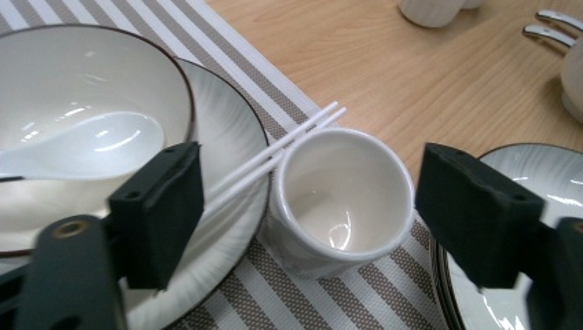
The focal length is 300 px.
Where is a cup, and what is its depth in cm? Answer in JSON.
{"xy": [338, 223], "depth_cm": 19.2}
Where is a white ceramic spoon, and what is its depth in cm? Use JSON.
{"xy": [103, 147], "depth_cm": 16.0}
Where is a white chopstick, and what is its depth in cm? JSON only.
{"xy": [235, 182], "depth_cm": 16.2}
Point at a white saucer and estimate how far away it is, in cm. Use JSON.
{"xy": [543, 167], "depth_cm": 20.3}
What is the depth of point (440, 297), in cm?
14.6
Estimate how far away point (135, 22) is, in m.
0.26
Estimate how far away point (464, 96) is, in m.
0.27
